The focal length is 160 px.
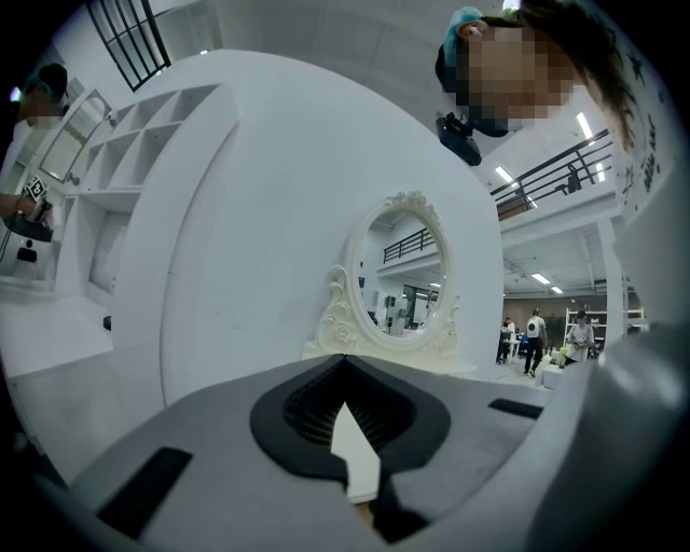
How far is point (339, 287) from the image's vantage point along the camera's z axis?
581mm

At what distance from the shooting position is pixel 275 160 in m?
0.62

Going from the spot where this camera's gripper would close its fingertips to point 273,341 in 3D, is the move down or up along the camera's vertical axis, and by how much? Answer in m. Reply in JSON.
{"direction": "down", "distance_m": 0.186}

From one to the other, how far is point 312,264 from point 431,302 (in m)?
0.58

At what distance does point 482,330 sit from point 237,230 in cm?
137.2

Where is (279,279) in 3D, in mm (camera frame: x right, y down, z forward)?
(-241, 11, 582)

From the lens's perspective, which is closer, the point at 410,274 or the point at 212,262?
the point at 212,262

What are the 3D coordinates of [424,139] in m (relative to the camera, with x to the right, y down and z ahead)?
(0.542, -0.938, 0.852)

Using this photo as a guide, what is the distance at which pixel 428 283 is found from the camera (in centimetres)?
72.9

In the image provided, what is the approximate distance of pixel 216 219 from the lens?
544mm

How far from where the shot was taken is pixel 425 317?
2.313ft

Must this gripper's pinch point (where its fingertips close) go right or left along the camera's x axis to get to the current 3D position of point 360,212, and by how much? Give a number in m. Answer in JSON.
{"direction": "right", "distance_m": 0.061}

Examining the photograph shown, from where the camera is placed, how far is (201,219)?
52.8 cm

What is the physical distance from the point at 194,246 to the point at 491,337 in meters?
1.66

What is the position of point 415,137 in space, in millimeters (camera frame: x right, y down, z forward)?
(469, -923, 833)

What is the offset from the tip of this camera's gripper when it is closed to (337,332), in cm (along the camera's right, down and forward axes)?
(-3.1, 14.3, 44.4)

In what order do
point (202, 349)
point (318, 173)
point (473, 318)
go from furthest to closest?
point (473, 318) → point (318, 173) → point (202, 349)

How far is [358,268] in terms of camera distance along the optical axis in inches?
23.95

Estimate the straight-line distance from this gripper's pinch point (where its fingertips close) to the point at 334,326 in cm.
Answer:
47.3

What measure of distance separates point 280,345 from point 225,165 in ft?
2.73

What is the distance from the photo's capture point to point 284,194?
61.4 cm

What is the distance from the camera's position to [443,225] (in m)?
0.78

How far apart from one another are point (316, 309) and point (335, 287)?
0.12 meters

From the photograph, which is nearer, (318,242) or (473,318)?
(318,242)

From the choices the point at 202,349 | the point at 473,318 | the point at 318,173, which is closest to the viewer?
the point at 202,349

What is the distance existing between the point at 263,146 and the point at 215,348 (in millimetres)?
921

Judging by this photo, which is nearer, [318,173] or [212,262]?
[212,262]
